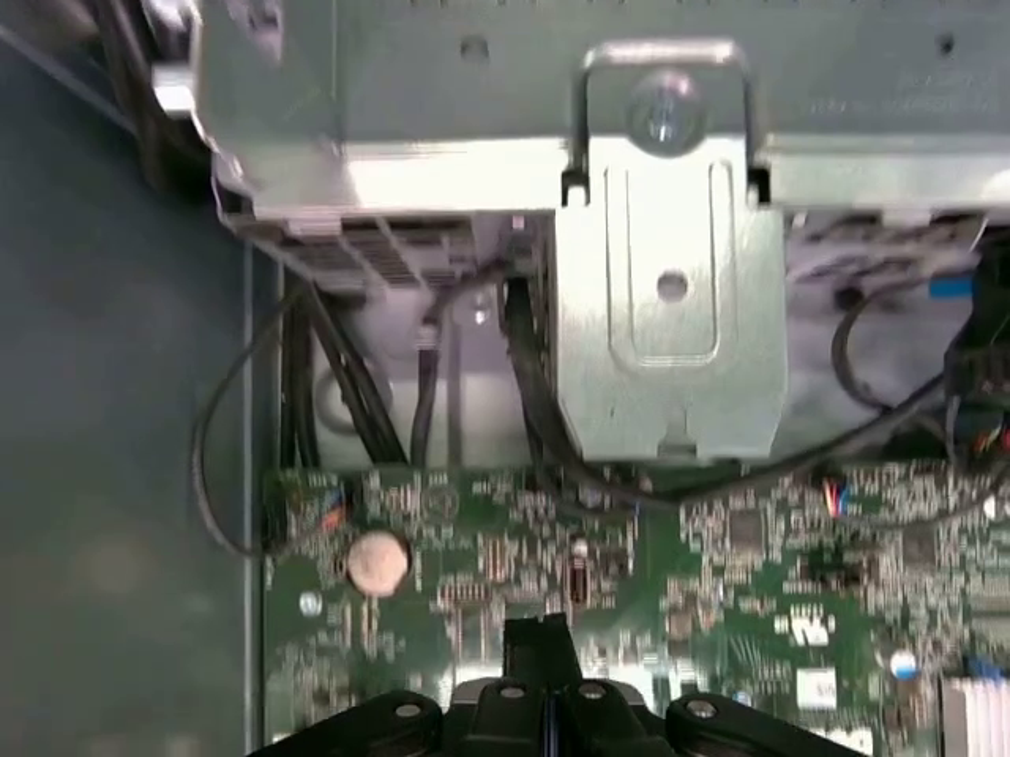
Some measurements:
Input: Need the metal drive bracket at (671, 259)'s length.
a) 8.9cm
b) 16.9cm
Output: a
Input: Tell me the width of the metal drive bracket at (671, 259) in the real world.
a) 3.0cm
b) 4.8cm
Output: b
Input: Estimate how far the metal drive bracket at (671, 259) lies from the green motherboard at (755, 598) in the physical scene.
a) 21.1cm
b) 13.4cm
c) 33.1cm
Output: b
